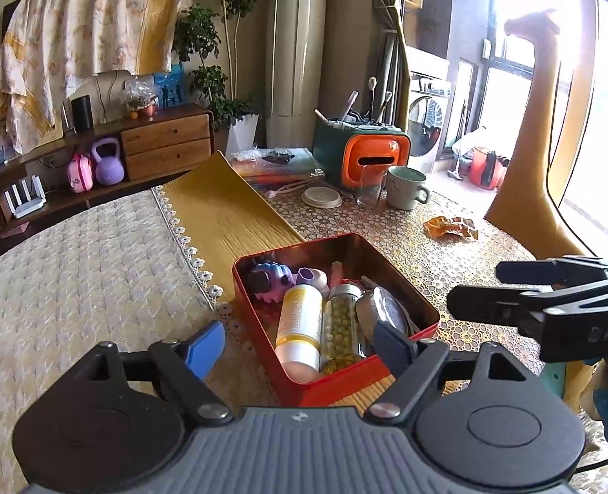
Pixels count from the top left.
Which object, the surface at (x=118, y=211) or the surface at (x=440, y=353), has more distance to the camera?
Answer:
surface at (x=118, y=211)
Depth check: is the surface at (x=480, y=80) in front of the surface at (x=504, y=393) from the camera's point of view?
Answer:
No
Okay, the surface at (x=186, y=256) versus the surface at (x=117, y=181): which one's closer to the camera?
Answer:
surface at (x=186, y=256)
